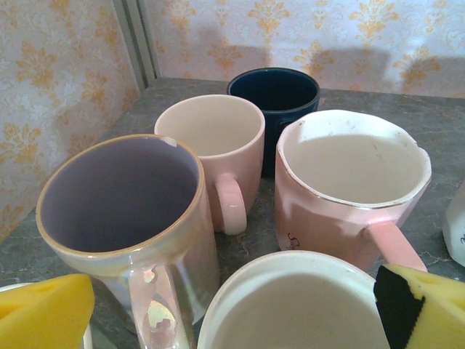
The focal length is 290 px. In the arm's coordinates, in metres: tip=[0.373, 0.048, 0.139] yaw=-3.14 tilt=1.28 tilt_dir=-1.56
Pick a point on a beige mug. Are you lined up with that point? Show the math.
Beige mug: at (211, 134)
Going straight down, the gripper lands at: (235, 319)
Error right in the picture ≈ -0.020 m
Error up in the picture ≈ 0.150 m
Picture right, in the arm's axes = (cos(yaw), sin(yaw)) = (cos(-3.14), sin(-3.14)) = (-1.000, -0.002)
Picture up, in the arm's axes = (-sin(yaw), cos(yaw)) = (0.002, -1.000)
Move = error right × picture right + error up × picture up = -0.020 × (-1.000, -0.002) + 0.150 × (0.002, -1.000) = (0.020, -0.150) m
Target = tip + move = (0.373, 0.048) + (0.020, -0.150) = (0.393, -0.102) m
Length of the move = √(0.020² + (-0.150)²) = 0.151 m
Lined up (within 0.02 m)? 0.151 ≥ 0.02, so no
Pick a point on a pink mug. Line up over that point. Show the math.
Pink mug: at (352, 167)
Going straight down, the gripper lands at: (235, 319)
Error right in the picture ≈ 0.079 m
Error up in the picture ≈ 0.099 m
Picture right, in the arm's axes = (cos(yaw), sin(yaw)) = (cos(-3.14), sin(-3.14)) = (-1.000, -0.002)
Picture up, in the arm's axes = (-sin(yaw), cos(yaw)) = (0.002, -1.000)
Move = error right × picture right + error up × picture up = 0.079 × (-1.000, -0.002) + 0.099 × (0.002, -1.000) = (-0.079, -0.099) m
Target = tip + move = (0.373, 0.048) + (-0.079, -0.099) = (0.294, -0.051) m
Length of the move = √((-0.079)² + (-0.099)²) = 0.127 m
Lined up before moving (within 0.02 m)? 0.127 ≥ 0.02, so no
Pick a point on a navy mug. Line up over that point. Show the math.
Navy mug: at (275, 91)
Going straight down, the gripper lands at: (235, 319)
Error right in the picture ≈ 0.043 m
Error up in the picture ≈ 0.242 m
Picture right, in the arm's axes = (cos(yaw), sin(yaw)) = (cos(-3.14), sin(-3.14)) = (-1.000, -0.002)
Picture up, in the arm's axes = (-sin(yaw), cos(yaw)) = (0.002, -1.000)
Move = error right × picture right + error up × picture up = 0.043 × (-1.000, -0.002) + 0.242 × (0.002, -1.000) = (-0.043, -0.242) m
Target = tip + move = (0.373, 0.048) + (-0.043, -0.242) = (0.330, -0.194) m
Length of the move = √((-0.043)² + (-0.242)²) = 0.246 m
Lined up before moving (within 0.02 m)? 0.246 ≥ 0.02, so no
